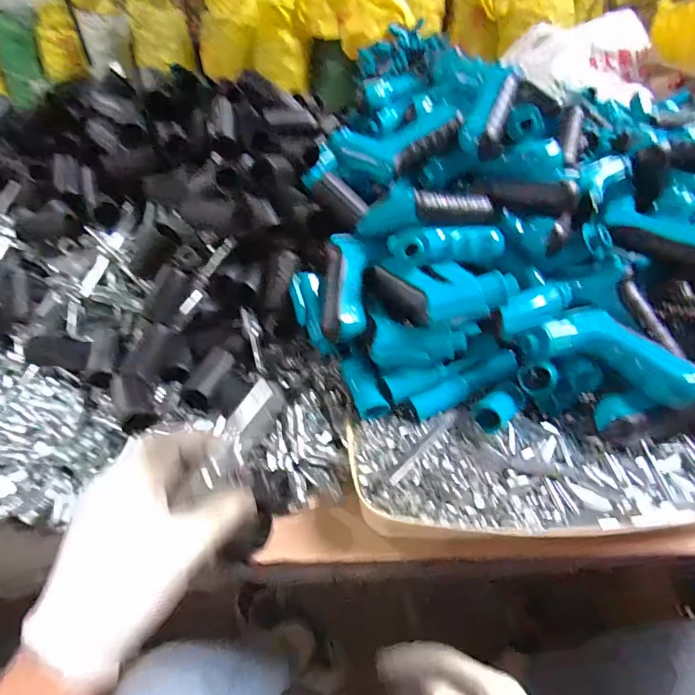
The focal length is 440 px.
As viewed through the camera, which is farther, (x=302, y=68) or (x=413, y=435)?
(x=302, y=68)

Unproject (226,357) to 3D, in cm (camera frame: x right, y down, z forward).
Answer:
(-12.7, 1.1, 46.1)

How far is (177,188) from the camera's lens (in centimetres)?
53.8

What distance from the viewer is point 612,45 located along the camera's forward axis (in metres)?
1.211

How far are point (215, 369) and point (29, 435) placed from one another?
19.7 cm

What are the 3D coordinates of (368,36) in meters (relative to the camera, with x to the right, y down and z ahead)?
(0.104, -1.542, 2.172)

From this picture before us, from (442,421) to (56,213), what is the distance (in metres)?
0.521

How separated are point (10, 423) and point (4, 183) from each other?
13.33 inches

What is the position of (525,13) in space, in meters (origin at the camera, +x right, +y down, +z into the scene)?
(0.846, -1.586, 2.082)

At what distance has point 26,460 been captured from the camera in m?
0.441

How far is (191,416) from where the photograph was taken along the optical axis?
0.448 meters

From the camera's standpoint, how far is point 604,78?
1.201 m

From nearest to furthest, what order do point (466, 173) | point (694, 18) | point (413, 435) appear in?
point (413, 435), point (466, 173), point (694, 18)

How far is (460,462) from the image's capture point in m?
0.394

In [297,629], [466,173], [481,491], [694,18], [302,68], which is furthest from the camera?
[302,68]

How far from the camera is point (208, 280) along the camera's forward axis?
1.635 feet

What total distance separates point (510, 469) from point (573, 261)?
0.769 feet

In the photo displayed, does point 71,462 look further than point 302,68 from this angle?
No

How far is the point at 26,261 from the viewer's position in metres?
0.528

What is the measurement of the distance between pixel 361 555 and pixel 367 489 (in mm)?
61

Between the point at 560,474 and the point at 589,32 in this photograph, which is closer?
the point at 560,474

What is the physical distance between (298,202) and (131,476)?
0.320 metres

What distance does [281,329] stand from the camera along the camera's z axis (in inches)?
18.41
